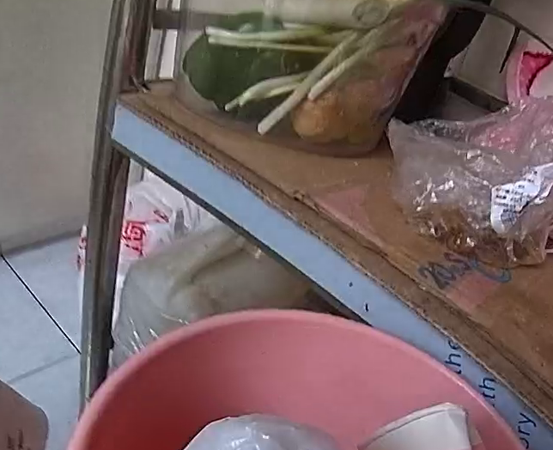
Prompt: Report the depth value at the point at (255,238). Measure in centimetres. Round it.
Response: 38 centimetres

Prompt: distance camera the cardboard-lined shelf at (550,339)
Measure in centimetres. Round it.
Response: 28 centimetres

Prompt: Tell me if the metal post at (124,33) is nearer to the camera than 60 centimetres.
Response: yes

Prompt: Determine whether the pink basin at (223,355) is positioned at a distance of less than 40 centimetres from the camera.
Response: yes

Prompt: What's the z-distance of the point at (346,312) from the camera in centimetres? Round it.
Response: 34 centimetres

Prompt: What's the camera's distance to the point at (325,416) in centimetres? Round it.
Response: 30 centimetres

Prompt: Out of the point at (7,249) and the point at (266,22), which is closer in?
Response: the point at (266,22)

Prompt: Looking at this photo, what's the depth of the point at (166,164) in centimetres? Round it.
Response: 42 centimetres

